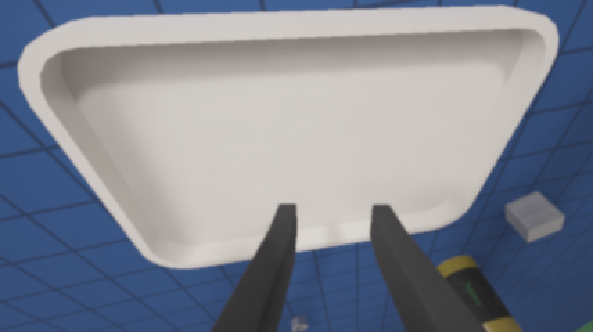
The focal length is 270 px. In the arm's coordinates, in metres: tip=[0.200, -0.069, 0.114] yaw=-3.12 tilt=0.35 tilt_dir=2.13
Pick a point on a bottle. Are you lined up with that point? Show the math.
Bottle: at (488, 310)
Where the gripper would land: (315, 157)
Gap right in the picture ≈ 0.176 m
Gap up in the picture ≈ -0.185 m
Picture right, in the arm's axes = (cos(yaw), sin(yaw)) = (cos(-3.12), sin(-3.12)) = (-1.000, -0.022)
Picture up, in the arm's axes = (-sin(yaw), cos(yaw)) = (0.022, -1.000)
Move = gap right * picture right + gap up * picture up = 0.176 * (-1.000, -0.022) + (-0.185) * (0.022, -1.000) = (-0.180, 0.181) m
Goal = tip + move = (0.200, -0.069) + (-0.180, 0.181) = (0.020, 0.112) m
Length of the move = sqrt((-0.180)^2 + 0.181^2) = 0.255 m
Lined up (within 0.02 m)? 0.255 >= 0.02, so no
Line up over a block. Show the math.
Block: at (534, 216)
Where the gripper would land: (315, 157)
Gap right in the picture ≈ 0.208 m
Gap up in the picture ≈ -0.087 m
Picture right, in the arm's axes = (cos(yaw), sin(yaw)) = (cos(-3.12), sin(-3.12)) = (-1.000, -0.022)
Picture up, in the arm's axes = (-sin(yaw), cos(yaw)) = (0.022, -1.000)
Move = gap right * picture right + gap up * picture up = 0.208 * (-1.000, -0.022) + (-0.087) * (0.022, -1.000) = (-0.210, 0.082) m
Goal = tip + move = (0.200, -0.069) + (-0.210, 0.082) = (-0.010, 0.013) m
Length of the move = sqrt((-0.210)^2 + 0.082^2) = 0.225 m
Lined up before the move (within 0.02 m)? 0.225 >= 0.02, so no
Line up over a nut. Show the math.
Nut: at (299, 324)
Where the gripper would land: (315, 157)
Gap right in the picture ≈ -0.019 m
Gap up in the picture ≈ -0.275 m
Picture right, in the arm's axes = (cos(yaw), sin(yaw)) = (cos(-3.12), sin(-3.12)) = (-1.000, -0.022)
Picture up, in the arm's axes = (-sin(yaw), cos(yaw)) = (0.022, -1.000)
Move = gap right * picture right + gap up * picture up = -0.019 * (-1.000, -0.022) + (-0.275) * (0.022, -1.000) = (0.013, 0.275) m
Goal = tip + move = (0.200, -0.069) + (0.013, 0.275) = (0.213, 0.206) m
Length of the move = sqrt(0.013^2 + 0.275^2) = 0.275 m
Lined up before the move (within 0.02 m)? 0.275 >= 0.02, so no
